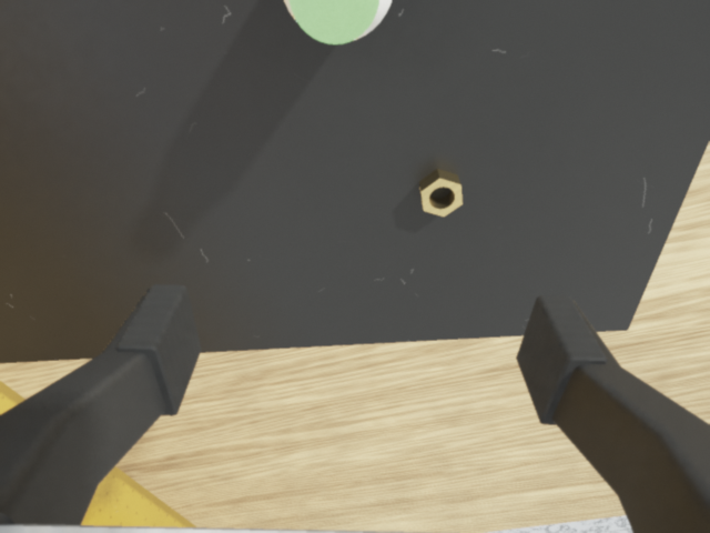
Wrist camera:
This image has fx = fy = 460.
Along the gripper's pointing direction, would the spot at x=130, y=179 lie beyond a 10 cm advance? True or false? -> True.
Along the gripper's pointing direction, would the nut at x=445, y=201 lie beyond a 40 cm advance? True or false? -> False.
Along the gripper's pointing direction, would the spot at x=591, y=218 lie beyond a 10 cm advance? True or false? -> True.
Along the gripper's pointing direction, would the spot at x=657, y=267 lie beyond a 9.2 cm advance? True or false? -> True.
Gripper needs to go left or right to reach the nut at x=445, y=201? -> right
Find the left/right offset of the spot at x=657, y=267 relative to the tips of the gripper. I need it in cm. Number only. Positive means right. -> 23.1
